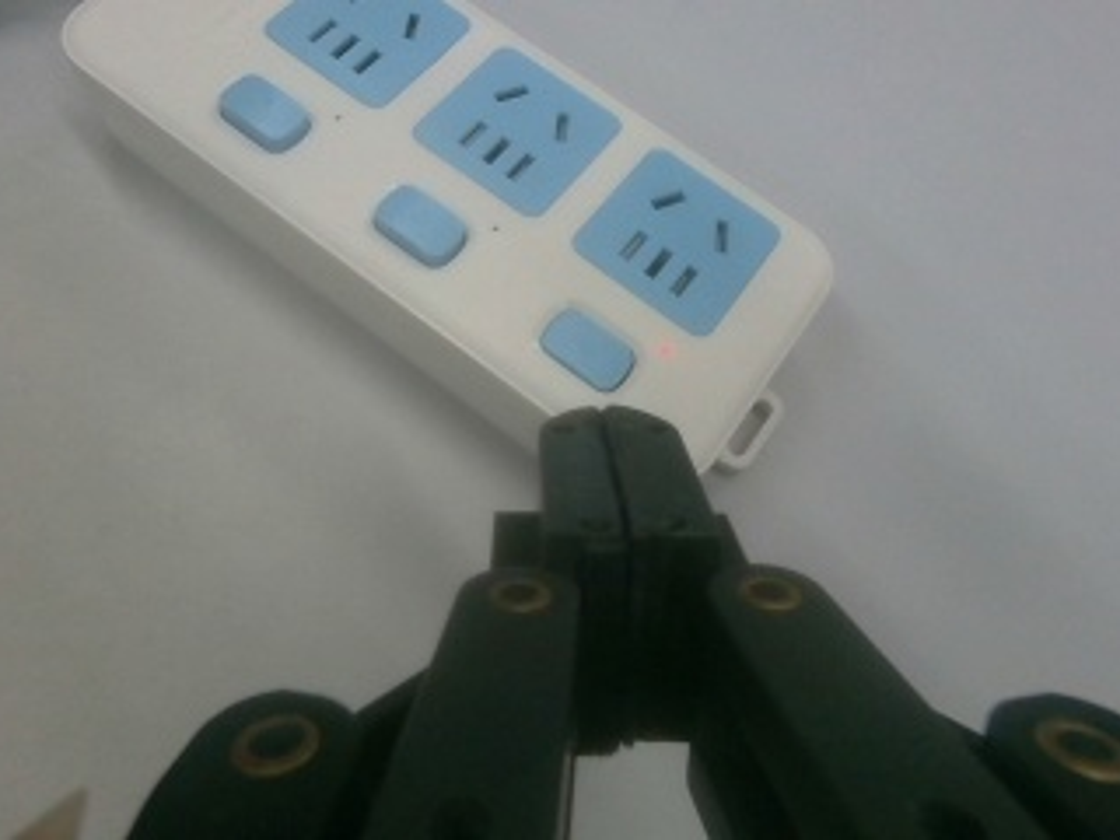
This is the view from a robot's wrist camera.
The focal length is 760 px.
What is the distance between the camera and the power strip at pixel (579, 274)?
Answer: It's about 0.154 m away.
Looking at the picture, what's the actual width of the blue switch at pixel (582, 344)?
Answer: Looks like 0.011 m.
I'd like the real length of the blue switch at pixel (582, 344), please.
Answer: 0.018 m end to end.
